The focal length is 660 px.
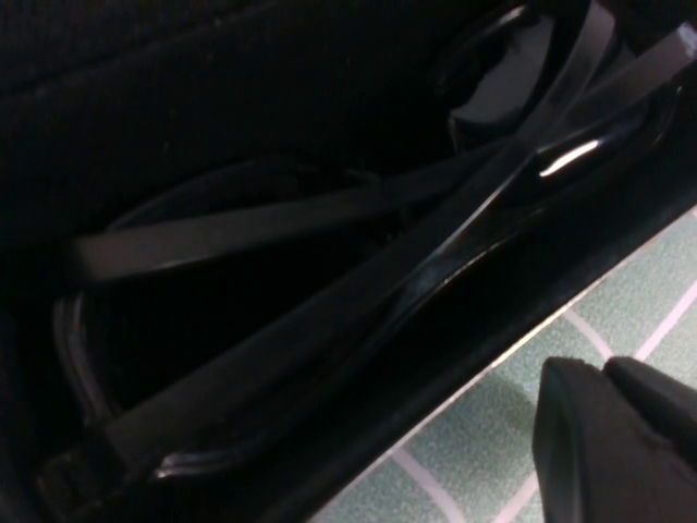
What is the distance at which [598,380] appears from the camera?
0.329ft

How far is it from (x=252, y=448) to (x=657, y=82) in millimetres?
92

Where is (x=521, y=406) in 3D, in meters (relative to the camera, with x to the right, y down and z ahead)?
(0.035, 0.027, 0.132)

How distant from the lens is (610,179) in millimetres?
112

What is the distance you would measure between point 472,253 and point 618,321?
5.8cm

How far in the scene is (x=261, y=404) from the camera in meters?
0.087

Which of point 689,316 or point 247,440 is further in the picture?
point 689,316

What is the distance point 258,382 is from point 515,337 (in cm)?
3.5

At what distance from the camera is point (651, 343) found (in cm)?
14.4

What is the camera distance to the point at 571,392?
9.6cm

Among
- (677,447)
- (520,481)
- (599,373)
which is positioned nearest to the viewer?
(677,447)

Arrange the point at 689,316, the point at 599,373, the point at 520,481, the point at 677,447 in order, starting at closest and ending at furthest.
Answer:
the point at 677,447, the point at 599,373, the point at 520,481, the point at 689,316

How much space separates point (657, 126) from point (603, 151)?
1.3cm

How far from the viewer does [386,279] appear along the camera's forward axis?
0.094m

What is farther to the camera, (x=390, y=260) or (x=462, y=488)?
(x=462, y=488)

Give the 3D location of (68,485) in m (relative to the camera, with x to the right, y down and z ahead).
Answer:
(-0.033, 0.025, 0.078)

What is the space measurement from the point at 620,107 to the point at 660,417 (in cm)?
5.3

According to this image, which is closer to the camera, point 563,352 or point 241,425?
point 241,425

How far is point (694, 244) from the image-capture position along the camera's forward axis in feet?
0.509

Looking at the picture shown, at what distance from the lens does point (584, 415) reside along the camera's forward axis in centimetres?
8.8

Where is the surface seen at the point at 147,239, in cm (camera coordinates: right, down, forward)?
(-2.6, -0.4, 8.9)

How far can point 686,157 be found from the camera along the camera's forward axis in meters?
0.111

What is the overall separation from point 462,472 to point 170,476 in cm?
6.2
